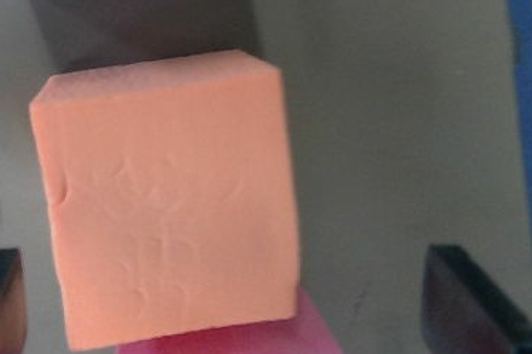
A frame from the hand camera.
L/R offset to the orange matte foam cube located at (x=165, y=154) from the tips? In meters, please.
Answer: 0.014 meters to the left
